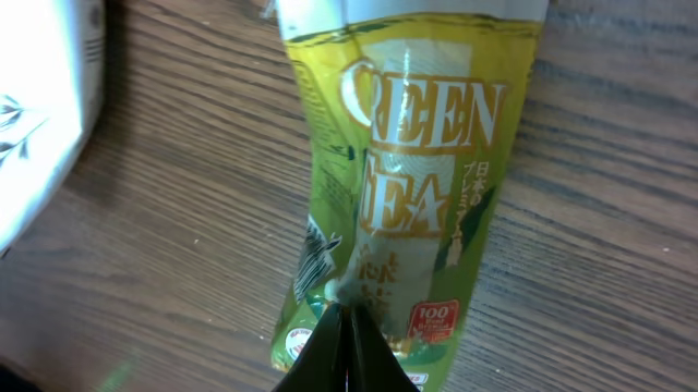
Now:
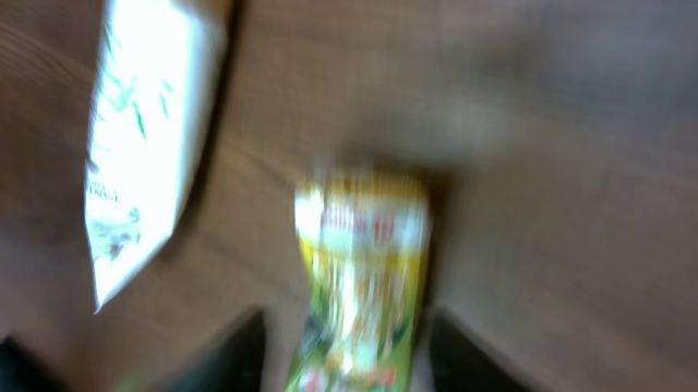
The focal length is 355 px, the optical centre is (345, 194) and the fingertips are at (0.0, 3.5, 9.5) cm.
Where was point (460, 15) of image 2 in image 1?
out of view
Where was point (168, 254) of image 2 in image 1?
[101, 184]
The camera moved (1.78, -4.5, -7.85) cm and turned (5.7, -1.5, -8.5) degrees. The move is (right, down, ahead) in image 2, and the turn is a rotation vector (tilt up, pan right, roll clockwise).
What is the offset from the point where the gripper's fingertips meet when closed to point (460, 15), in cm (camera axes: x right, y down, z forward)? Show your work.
Match in image 1: out of view, so can't triangulate
Estimated depth ≈ 14.6 cm
Right of the camera = (x − centre x) × depth ÷ focal length = (460 − 345) × 14.6 ÷ 355 = 4.7 cm
Down from the camera = (y − centre y) × depth ÷ focal length = (15 − 194) × 14.6 ÷ 355 = -7.4 cm
From the fingertips = (right, down, depth) − fingertips = (4.7, -7.4, 14.6) − (0.0, 3.5, 9.5) = (4.7, -10.9, 5.1) cm
Between the fingers? no
